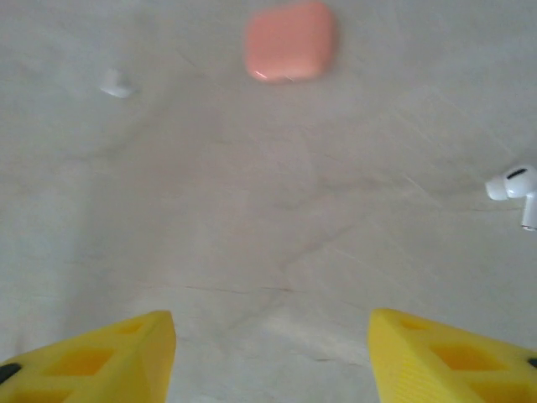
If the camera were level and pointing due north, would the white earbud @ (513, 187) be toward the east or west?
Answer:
East.
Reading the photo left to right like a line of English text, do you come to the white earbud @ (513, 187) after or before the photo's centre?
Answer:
After.
